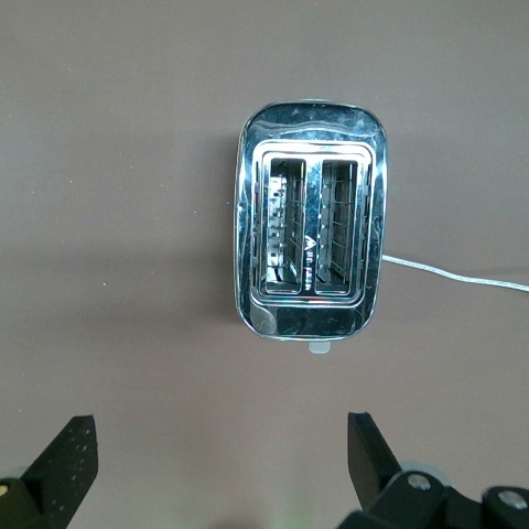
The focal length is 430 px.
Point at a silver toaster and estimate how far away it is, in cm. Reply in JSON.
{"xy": [312, 157], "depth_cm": 42.9}
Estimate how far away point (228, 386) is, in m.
0.662
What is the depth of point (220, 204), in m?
0.616
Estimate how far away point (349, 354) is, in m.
0.654
